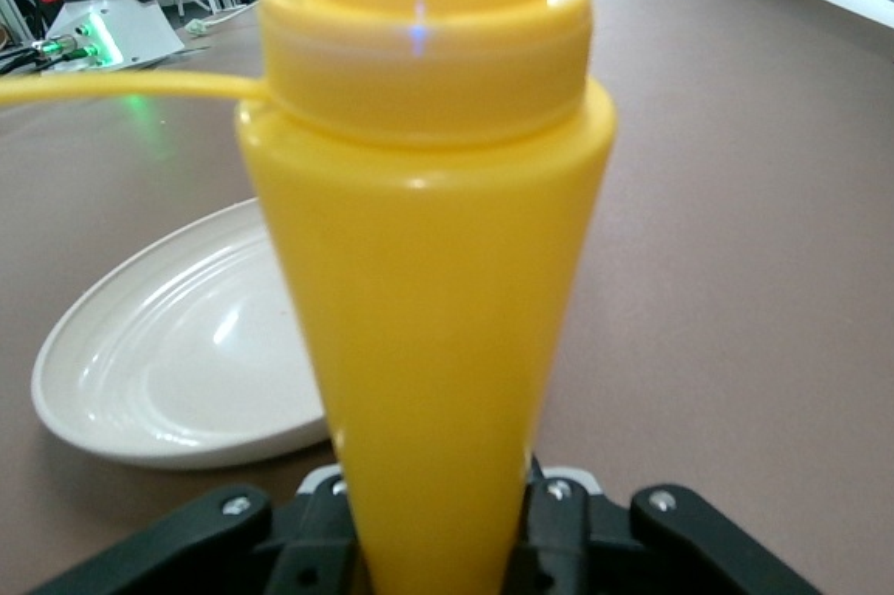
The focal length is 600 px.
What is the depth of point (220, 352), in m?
0.252
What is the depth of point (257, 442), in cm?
17.4
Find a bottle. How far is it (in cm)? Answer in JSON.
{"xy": [426, 146], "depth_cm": 5.9}
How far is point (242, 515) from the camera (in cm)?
10.6
